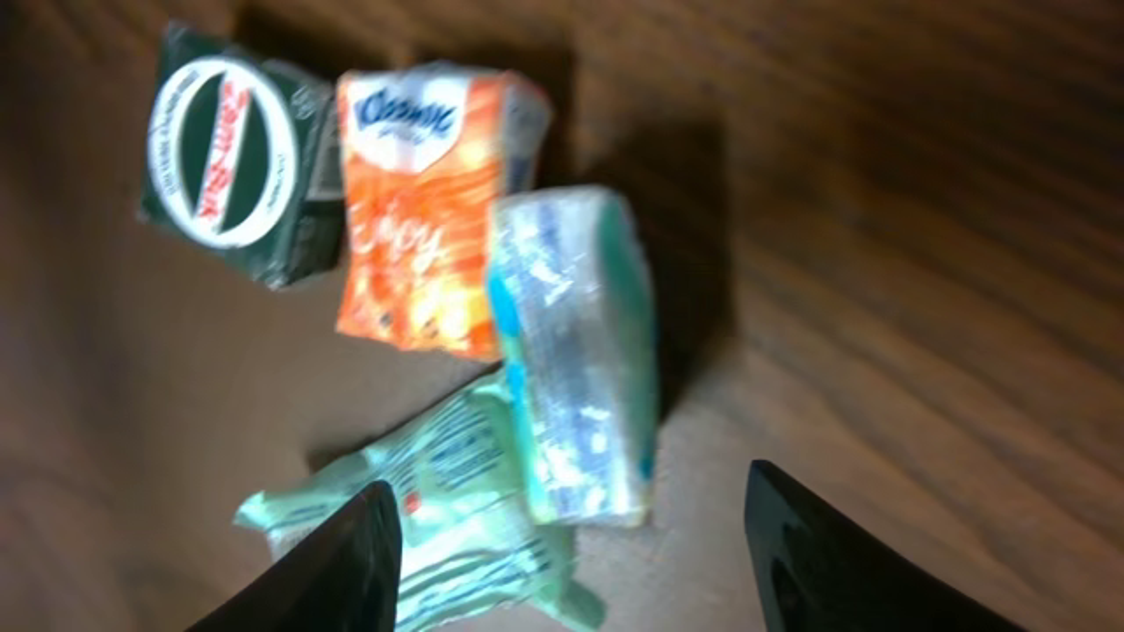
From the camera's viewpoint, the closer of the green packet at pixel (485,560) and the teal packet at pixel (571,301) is the teal packet.
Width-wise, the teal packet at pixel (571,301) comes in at 35 millimeters.
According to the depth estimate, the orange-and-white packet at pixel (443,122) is 143 millimeters from the camera.
